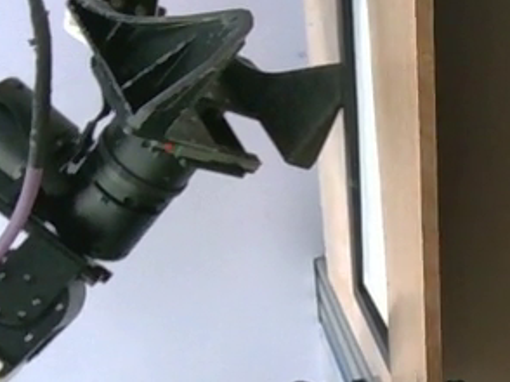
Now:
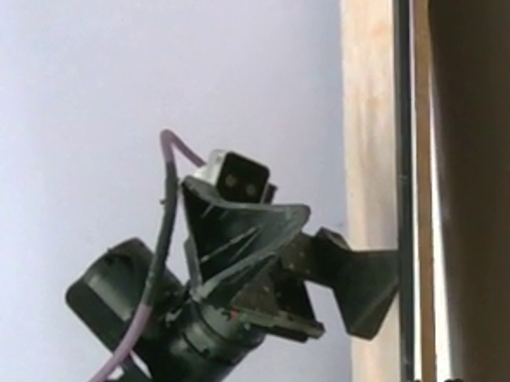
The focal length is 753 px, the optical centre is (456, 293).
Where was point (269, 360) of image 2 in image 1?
[233, 205]
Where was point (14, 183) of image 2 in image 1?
out of view
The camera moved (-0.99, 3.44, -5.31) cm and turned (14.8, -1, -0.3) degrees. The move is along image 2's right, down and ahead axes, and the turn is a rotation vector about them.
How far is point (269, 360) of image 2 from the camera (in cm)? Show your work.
Same point in image 1: (233, 205)
Lens distortion: small
With the camera's turn undone = (233, 205) rotated by (-14.8, 1, 0.3) degrees = (247, 399)
Shift in y = 399 − 360 = 39 px
Pixels from centre = 399 − 293 = 106 px
Depth = (focal length × move down − pixels from centre × move ahead) / shift = (753 × 3.44 − 106 × (-5.31)) / 39 = (2590.32 − (-562.86)) / 39 = 3153.18 / 39 = 80.9 cm
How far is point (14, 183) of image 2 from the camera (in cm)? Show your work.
Same point in image 1: out of view, so can't triangulate
Depth ≈ 68.5 cm
